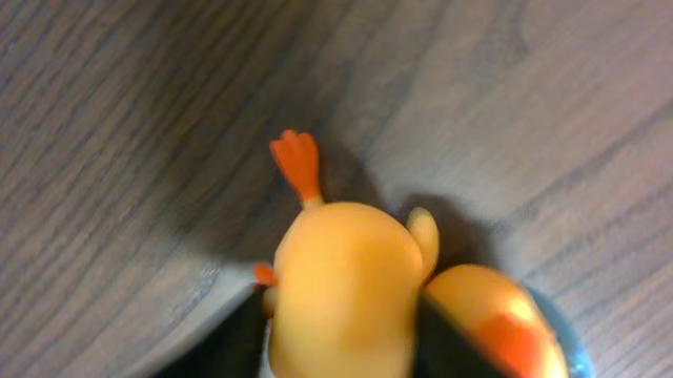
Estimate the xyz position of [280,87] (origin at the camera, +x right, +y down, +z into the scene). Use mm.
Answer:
(-17, -31, 107)

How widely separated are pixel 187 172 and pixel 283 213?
1.32 inches

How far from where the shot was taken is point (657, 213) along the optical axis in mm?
123

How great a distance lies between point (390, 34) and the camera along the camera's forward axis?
0.347ft

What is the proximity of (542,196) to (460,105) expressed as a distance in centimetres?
4.5

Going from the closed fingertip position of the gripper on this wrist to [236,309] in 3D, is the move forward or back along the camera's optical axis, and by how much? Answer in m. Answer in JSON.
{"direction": "back", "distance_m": 0.020}

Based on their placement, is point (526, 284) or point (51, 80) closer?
point (51, 80)

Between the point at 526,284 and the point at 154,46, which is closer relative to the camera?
the point at 154,46

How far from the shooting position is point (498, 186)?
0.386ft

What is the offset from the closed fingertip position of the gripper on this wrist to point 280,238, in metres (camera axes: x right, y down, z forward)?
(-0.018, -0.017, 0.021)

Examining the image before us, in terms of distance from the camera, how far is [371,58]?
0.11 m

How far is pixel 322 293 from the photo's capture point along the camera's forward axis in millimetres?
83

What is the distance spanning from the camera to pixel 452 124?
0.369ft

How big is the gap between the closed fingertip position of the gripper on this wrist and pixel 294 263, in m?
0.02

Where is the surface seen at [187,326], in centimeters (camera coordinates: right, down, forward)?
(-5.2, 4.9, 12.0)

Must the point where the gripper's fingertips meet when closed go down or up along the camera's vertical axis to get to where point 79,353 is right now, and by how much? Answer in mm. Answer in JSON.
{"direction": "down", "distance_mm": 24}

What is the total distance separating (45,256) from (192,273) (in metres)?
0.05

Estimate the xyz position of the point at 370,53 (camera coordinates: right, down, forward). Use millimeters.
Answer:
(12, -42, 107)

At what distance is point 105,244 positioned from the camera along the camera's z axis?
0.11m

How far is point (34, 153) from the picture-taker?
10.6 centimetres

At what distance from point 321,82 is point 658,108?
4.55 inches

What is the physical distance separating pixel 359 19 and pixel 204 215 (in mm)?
80

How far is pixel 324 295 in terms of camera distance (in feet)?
0.27

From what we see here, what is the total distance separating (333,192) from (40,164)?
3.68 inches
